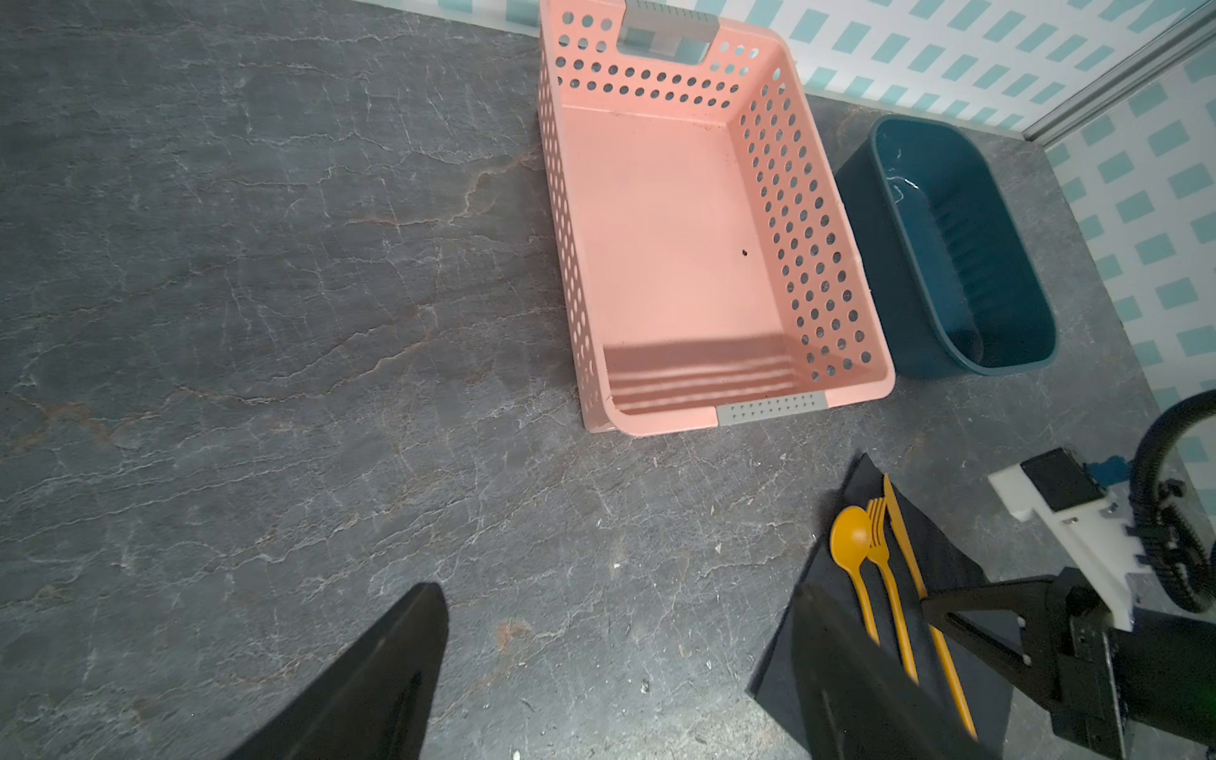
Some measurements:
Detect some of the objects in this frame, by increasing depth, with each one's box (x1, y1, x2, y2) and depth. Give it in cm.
- yellow spoon: [830, 506, 879, 643]; 32.3 cm
- yellow fork: [866, 498, 918, 683]; 33.8 cm
- pink plastic basket: [539, 0, 894, 436]; 36.8 cm
- dark blue plastic bin: [836, 116, 1056, 377]; 45.8 cm

